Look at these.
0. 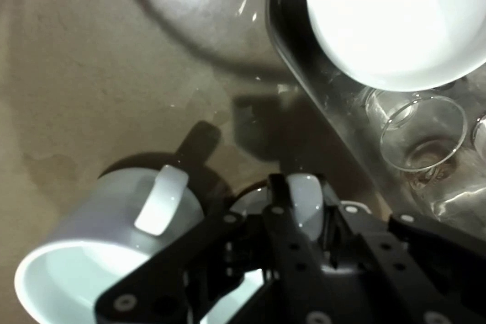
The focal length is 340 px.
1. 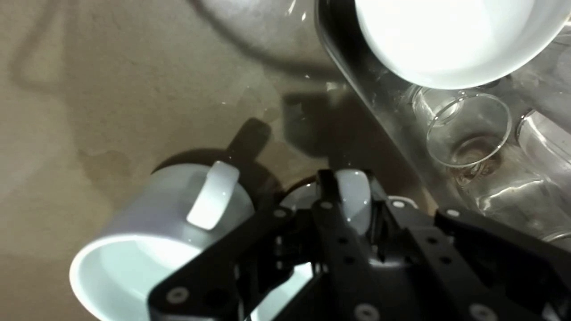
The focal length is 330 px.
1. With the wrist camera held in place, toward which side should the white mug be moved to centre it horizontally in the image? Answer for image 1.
Right.
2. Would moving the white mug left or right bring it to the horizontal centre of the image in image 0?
Right.
